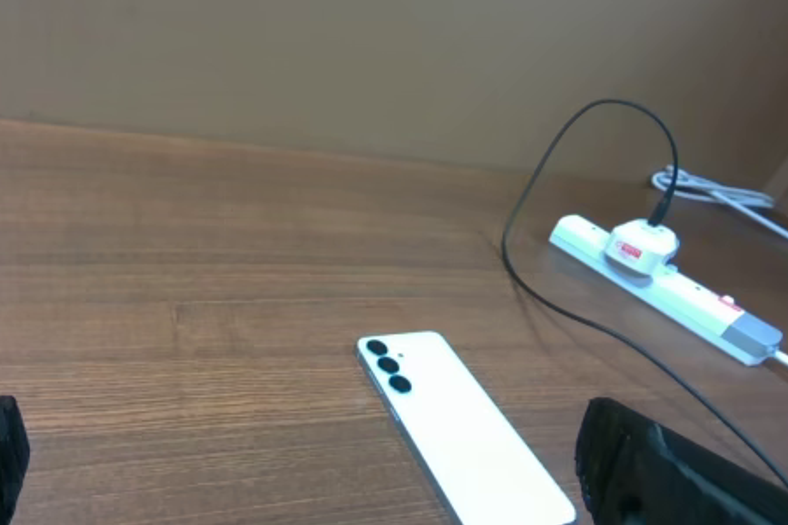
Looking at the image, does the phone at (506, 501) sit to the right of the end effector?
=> yep
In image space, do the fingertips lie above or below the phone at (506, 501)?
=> above
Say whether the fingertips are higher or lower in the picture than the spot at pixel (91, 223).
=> lower
